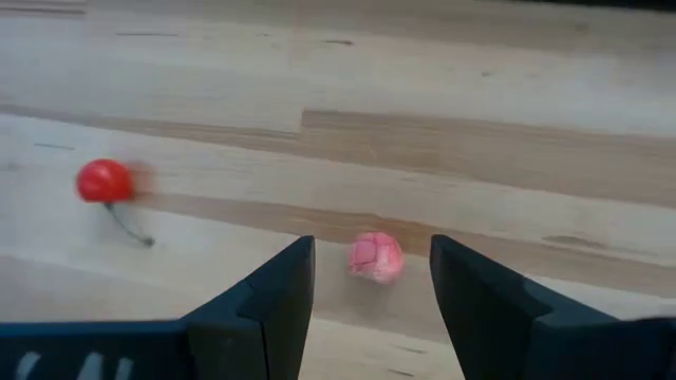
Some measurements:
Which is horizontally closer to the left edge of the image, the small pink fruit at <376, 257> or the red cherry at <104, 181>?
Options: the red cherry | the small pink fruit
the red cherry
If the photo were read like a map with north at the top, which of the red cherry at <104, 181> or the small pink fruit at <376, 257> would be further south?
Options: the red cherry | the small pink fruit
the small pink fruit
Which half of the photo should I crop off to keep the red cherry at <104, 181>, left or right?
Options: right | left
right
